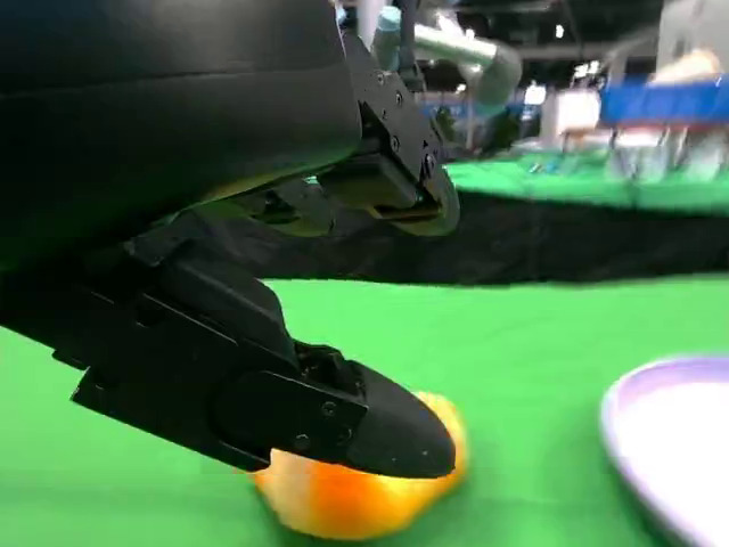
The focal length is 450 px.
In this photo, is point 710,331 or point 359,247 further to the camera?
point 359,247

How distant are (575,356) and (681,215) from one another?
61.6 cm

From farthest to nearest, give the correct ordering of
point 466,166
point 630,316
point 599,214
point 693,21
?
point 693,21
point 466,166
point 599,214
point 630,316

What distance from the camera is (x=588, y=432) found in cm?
26.3

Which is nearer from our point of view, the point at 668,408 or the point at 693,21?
the point at 668,408

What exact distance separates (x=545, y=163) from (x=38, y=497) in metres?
1.045

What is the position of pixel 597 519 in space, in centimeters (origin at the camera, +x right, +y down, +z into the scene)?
(10.2, 11.1, 20.0)

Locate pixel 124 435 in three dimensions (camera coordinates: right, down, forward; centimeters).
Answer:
(-15.2, 10.0, 27.5)

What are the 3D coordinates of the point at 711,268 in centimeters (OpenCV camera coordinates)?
(63.1, -1.3, 82.2)

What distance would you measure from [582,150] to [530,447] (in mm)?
1140

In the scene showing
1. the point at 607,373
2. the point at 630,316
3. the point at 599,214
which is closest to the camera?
the point at 607,373

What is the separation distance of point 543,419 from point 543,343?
11.5cm

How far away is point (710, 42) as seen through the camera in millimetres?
1190

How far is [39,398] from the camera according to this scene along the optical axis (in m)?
0.321

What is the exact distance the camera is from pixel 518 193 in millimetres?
802

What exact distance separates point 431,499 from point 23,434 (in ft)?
0.845

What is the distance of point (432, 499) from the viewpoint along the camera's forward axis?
20.0 centimetres

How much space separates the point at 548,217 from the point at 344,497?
29.34 inches

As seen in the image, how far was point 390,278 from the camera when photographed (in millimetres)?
832

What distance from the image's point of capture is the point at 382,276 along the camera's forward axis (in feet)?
2.724

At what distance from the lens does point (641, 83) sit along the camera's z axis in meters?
0.863

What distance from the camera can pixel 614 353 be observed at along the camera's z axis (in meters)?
0.357

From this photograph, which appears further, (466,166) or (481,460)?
(466,166)
